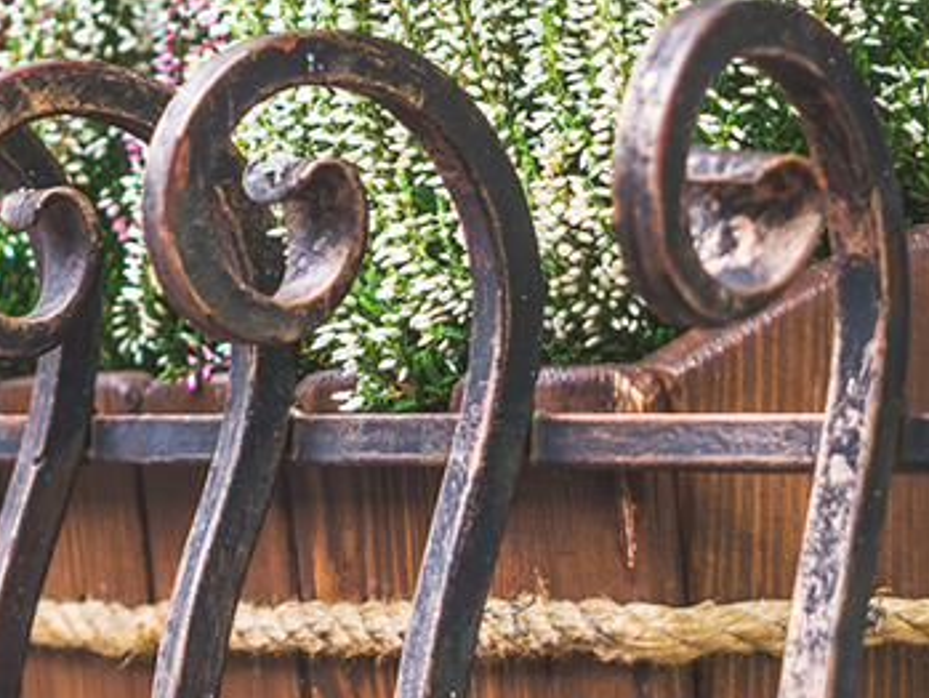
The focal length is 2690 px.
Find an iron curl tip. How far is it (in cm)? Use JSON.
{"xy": [733, 193], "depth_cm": 71.0}
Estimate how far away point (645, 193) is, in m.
0.668
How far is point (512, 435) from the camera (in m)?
0.775
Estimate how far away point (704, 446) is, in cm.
75.9
